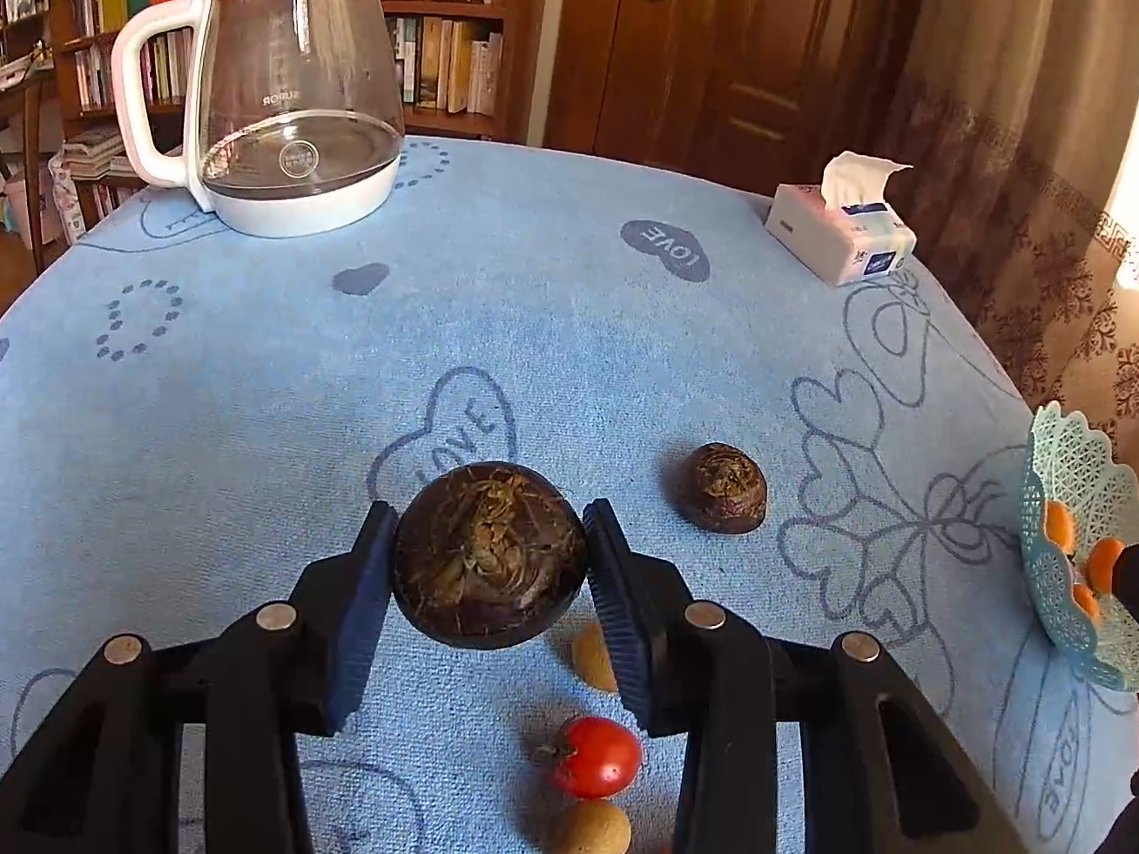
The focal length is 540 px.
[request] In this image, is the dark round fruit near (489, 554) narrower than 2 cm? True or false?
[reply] False
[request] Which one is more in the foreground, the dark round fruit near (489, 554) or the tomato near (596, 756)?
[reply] The dark round fruit
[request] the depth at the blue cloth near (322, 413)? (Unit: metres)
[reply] Around 0.226 m
